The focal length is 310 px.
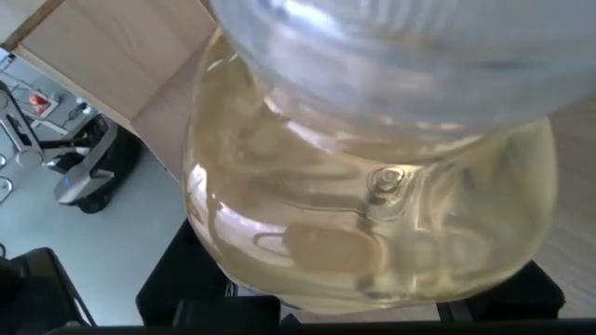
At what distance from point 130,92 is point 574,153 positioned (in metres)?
0.826

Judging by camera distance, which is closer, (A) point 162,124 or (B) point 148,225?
(A) point 162,124

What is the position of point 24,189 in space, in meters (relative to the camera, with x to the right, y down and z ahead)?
(-1.971, 0.167, 2.180)

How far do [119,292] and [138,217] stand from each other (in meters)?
0.375

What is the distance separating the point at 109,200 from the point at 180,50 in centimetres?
135.5

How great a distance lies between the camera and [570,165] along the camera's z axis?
0.349 meters

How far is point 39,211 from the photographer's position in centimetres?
196.1

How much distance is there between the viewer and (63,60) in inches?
24.57

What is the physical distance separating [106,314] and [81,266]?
0.364 meters

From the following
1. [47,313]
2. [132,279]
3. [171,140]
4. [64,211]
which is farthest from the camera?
[64,211]

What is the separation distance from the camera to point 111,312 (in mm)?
1347

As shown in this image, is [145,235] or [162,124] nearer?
[162,124]

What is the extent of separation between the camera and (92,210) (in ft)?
5.555

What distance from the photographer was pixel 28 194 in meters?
2.120

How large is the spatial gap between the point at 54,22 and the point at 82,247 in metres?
1.441

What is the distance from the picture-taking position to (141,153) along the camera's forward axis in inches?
71.89

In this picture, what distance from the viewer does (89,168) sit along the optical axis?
159.0cm

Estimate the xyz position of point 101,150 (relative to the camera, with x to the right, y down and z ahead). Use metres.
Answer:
(-1.049, -0.087, 1.625)

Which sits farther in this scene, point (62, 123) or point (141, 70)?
point (62, 123)

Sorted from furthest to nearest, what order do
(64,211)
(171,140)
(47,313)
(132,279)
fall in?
(64,211) > (132,279) > (171,140) > (47,313)

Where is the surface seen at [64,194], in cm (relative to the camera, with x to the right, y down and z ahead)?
(-120.9, 14.9, 156.8)

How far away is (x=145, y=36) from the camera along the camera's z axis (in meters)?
0.695

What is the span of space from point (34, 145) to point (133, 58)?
1.271m
